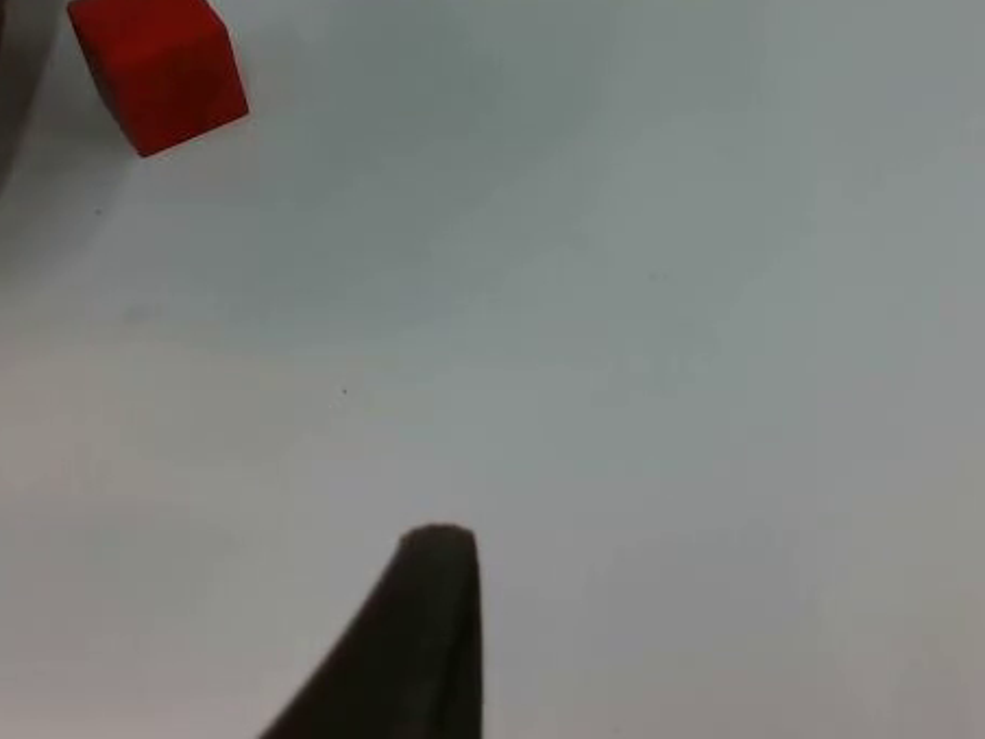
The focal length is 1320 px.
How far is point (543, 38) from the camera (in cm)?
58.7
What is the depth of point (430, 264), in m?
0.506
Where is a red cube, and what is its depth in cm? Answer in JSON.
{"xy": [160, 59], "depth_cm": 51.5}
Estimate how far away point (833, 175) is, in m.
0.529
